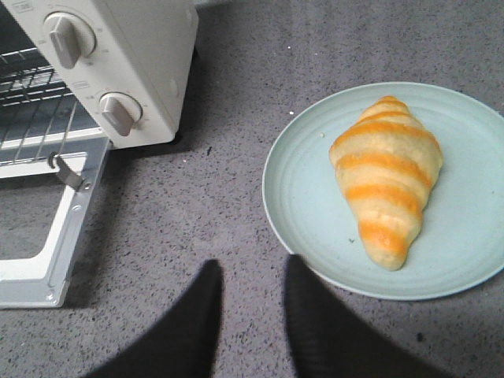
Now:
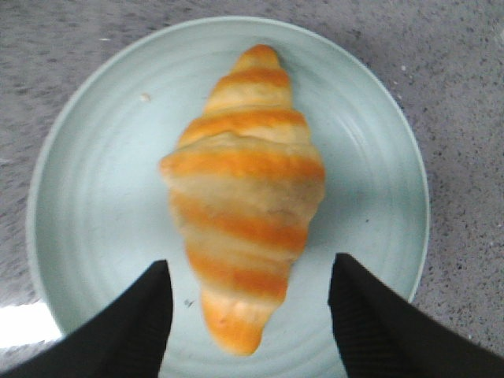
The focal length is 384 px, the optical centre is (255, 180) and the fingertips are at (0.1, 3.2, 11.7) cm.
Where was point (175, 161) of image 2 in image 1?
[336, 140]
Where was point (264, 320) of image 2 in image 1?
[405, 232]
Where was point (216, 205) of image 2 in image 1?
[360, 151]
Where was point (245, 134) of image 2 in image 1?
[376, 120]
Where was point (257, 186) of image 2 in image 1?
[385, 137]
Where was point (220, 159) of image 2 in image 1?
[361, 128]
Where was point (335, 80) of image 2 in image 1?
[443, 109]
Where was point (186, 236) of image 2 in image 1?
[345, 181]
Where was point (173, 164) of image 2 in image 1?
[335, 142]
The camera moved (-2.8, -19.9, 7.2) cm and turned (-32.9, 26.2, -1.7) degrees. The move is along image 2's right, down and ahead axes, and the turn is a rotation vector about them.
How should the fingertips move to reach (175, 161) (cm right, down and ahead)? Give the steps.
Same point in image 1: (336, 140)
Lens distortion: small
Corrected for the turn = (336, 140) rotated by (32.9, -26.2, 1.7) degrees = (155, -135)
Disparity in y = -135 − 161 = -296 px
Pixels from centre = -135 − 180 = -315 px
Depth = (focal length × move down − pixels from centre × move ahead) / disparity = (384 × (-19.9) − (-315) × 7.2) / (-296) = (-7641.6 − (-2268)) / (-296) = -5373.6 / (-296) = 18.2 cm
Right of the camera = (x − centre x) × depth / focal length = (175 − 255) × 18.2 / 384 = -3.8 cm
Down from the camera = (y − centre y) × depth / focal length = (161 − 180) × 18.2 / 384 = -0.9 cm
From the fingertips = (right, down, depth) − fingertips = (-3.8, -0.9, 18.2) − (0.1, 3.2, 11.7) = (-3.9, -4.1, 6.5) cm
Is that point where the fingertips would close? no
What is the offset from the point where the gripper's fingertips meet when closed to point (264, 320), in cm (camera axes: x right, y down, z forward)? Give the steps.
Same point in image 1: (405, 232)
Lens distortion: small
Corrected for the turn = (405, 232) rotated by (32.9, -26.2, 1.7) degrees = (224, 2)
Disparity in y = 2 − 320 = -318 px
Pixels from centre = 2 − 180 = -178 px
Depth = (focal length × move down − pixels from centre × move ahead) / disparity = (384 × (-19.9) − (-178) × 7.2) / (-318) = (-7641.6 − (-1281.6)) / (-318) = -6360 / (-318) = 20.0 cm
Right of the camera = (x − centre x) × depth / focal length = (264 − 255) × 20.0 / 384 = 0.5 cm
Down from the camera = (y − centre y) × depth / focal length = (320 − 180) × 20.0 / 384 = 7.3 cm
From the fingertips = (right, down, depth) − fingertips = (0.5, 7.3, 20.0) − (0.1, 3.2, 11.7) = (0.4, 4.1, 8.3) cm
Is that point where the fingertips would close? no
